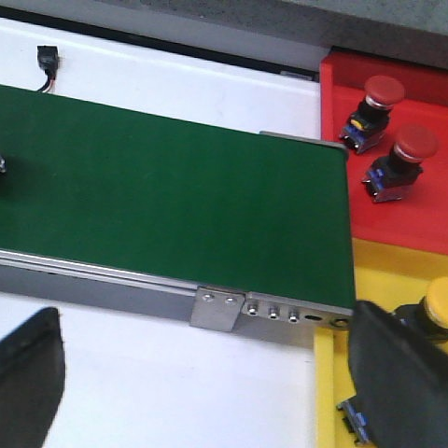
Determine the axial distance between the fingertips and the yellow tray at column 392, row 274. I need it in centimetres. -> ~26.5cm
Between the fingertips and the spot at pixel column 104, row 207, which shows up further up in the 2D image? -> The spot at pixel column 104, row 207
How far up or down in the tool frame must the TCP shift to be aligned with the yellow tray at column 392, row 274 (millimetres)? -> Down: 123mm
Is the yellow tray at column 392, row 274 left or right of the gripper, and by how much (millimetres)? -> Right: 161mm
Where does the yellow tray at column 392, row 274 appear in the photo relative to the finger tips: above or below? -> Above
